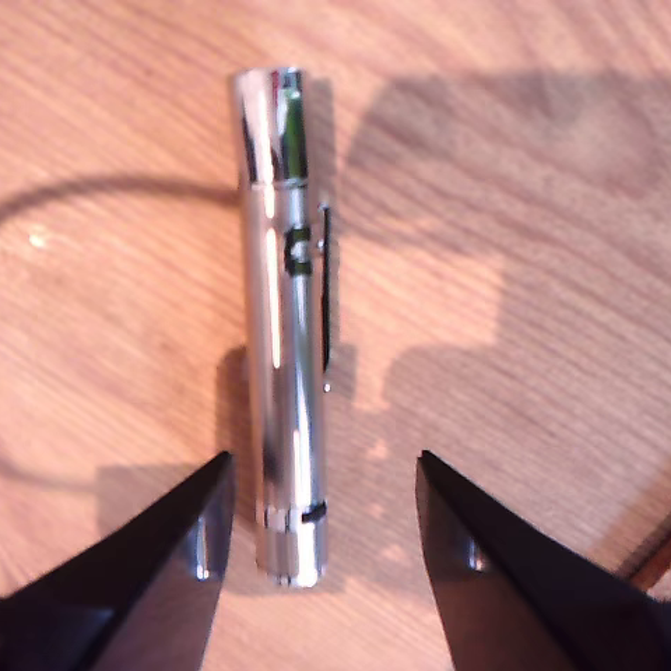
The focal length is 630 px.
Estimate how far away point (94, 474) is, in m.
0.15
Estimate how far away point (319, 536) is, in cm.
14.3
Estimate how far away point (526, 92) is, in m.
0.14
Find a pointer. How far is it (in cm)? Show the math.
Position in the image: (285, 379)
Opposite edges: (275, 69), (304, 585)
Apparent size = √((304 - 275)² + (585 - 69)²) = 517 px
Real size ≈ 10.9 cm
Distance from the camera = focal length × real size / apparent size = 630 × 10.9 / 517 = 13.3 cm
